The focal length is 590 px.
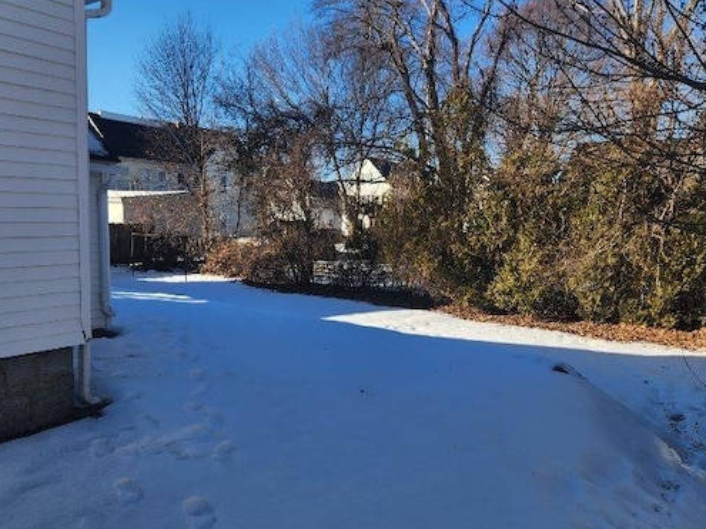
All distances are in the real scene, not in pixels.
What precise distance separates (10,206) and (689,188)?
26.6ft

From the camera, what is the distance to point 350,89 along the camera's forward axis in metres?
22.2

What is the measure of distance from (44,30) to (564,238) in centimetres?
911

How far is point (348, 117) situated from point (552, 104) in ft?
53.6

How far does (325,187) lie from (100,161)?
1027cm

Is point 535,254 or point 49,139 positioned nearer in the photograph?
point 49,139

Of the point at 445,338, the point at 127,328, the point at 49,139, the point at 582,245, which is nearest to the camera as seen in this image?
the point at 49,139

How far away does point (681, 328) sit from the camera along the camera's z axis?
10244mm

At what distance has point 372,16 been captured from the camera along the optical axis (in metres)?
17.9

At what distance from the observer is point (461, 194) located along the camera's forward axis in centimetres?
1237

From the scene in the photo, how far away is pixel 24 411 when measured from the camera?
4124 mm

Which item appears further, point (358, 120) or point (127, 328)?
point (358, 120)

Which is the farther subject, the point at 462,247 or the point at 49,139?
the point at 462,247

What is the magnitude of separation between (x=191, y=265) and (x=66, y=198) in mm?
15438

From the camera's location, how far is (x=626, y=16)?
3311 mm

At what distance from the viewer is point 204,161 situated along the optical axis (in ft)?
69.2

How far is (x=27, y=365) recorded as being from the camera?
4.16 meters

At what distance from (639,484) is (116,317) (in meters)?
6.68

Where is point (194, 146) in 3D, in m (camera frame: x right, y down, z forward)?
(-5.96, -4.45, 22.04)

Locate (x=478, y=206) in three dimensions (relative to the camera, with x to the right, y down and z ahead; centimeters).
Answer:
(252, -117, 1207)

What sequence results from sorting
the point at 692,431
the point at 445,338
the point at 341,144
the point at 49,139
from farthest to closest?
1. the point at 341,144
2. the point at 445,338
3. the point at 692,431
4. the point at 49,139

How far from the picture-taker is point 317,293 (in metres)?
14.7

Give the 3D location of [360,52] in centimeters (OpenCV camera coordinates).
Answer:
(21, -675, 1902)
